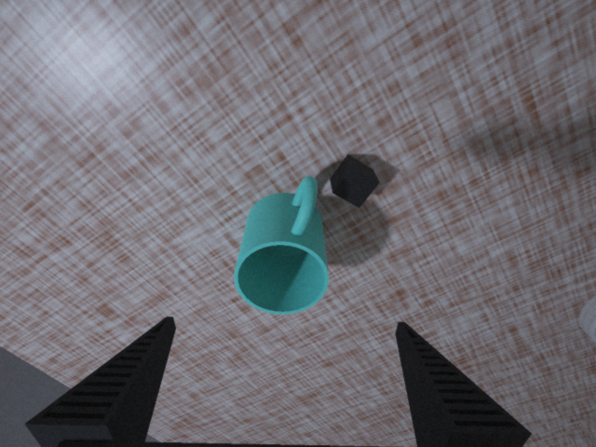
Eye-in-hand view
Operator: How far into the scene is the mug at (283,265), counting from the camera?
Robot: approximately 13.2 inches
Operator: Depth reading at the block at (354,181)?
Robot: approximately 10.9 inches
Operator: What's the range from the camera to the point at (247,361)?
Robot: approximately 17.4 inches
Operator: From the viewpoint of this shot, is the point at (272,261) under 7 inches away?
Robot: no
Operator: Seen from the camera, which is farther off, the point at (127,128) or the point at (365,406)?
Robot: the point at (365,406)
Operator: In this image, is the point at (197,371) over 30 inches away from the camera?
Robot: no
